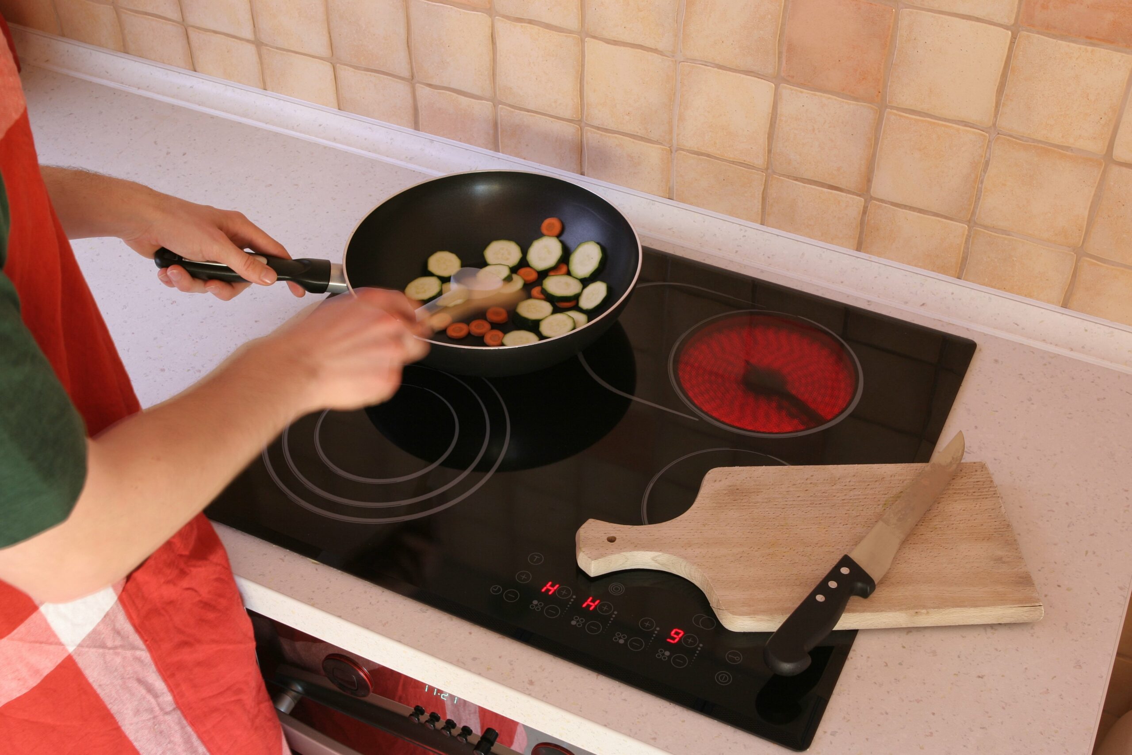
Does the kitchen knife seen at (858, 566) lie beyond 0.5 meters of the camera? (yes/no)
yes
Is the spot at (508, 243) nearer the camera than the wooden cutting board seen at (815, 530), or is it the reverse? Tell me briefly.
The wooden cutting board seen at (815, 530).
Which one is closer to the lens, the black frying pan seen at (468, 235) or the spot at (1097, 151), in this image? Tell me briefly.
The spot at (1097, 151) is nearer.
Distance, the black frying pan seen at (468, 235) to the kitchen knife seen at (858, 566)? Tell me briefly.
That's roughly 0.58 meters.
